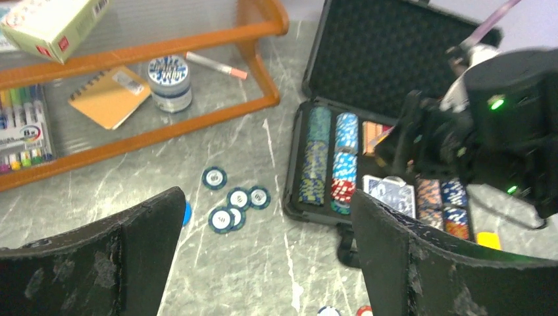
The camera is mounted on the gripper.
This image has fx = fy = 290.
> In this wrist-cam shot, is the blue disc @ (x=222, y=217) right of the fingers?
no
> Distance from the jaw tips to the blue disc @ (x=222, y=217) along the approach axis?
roughly 126 mm
